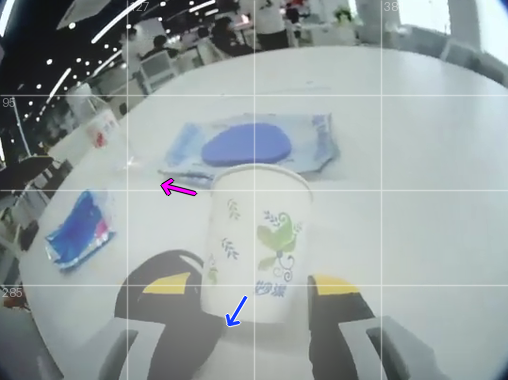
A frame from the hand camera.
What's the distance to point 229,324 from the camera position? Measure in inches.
4.5 inches
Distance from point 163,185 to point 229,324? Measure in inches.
7.4 inches
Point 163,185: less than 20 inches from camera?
yes
